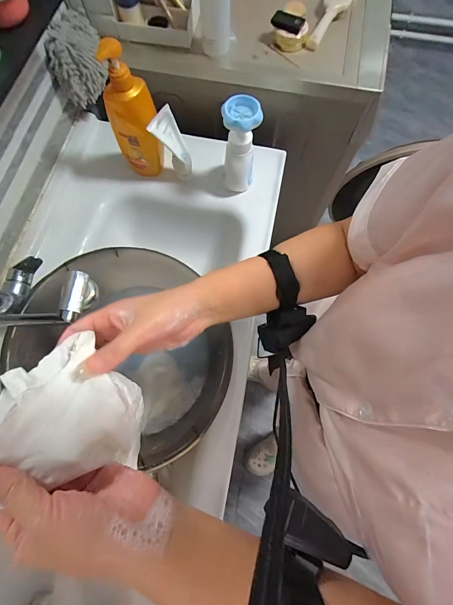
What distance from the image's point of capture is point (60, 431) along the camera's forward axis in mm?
220

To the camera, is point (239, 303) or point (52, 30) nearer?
point (239, 303)

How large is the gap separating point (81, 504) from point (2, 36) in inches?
22.98

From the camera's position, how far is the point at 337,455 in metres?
0.313

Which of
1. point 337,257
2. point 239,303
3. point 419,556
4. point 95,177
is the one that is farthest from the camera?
point 95,177

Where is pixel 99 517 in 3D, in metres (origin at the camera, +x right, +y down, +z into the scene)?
(-0.078, 0.131, 0.192)

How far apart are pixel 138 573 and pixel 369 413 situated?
209mm

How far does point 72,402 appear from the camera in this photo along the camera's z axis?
232 mm

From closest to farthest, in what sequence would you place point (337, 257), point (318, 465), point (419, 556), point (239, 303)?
point (419, 556) → point (239, 303) → point (337, 257) → point (318, 465)

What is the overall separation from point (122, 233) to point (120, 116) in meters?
0.249

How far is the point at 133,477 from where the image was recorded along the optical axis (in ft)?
0.755

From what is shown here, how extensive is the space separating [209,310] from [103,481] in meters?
0.166

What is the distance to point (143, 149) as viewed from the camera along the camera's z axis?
0.613 m

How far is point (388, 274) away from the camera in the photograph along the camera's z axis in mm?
264

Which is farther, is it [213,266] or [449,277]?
[213,266]

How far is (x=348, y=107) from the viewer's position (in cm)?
67.2

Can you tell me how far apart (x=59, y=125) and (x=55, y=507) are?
29.36 inches

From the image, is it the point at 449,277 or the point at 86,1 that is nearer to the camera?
the point at 449,277

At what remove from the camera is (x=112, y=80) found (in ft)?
1.588

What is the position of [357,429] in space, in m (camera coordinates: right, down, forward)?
(0.117, 0.113, 0.285)

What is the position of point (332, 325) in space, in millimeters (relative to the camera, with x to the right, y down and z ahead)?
(107, 22, 316)

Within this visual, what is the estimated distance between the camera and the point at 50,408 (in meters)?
0.225

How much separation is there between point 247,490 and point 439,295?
1314mm
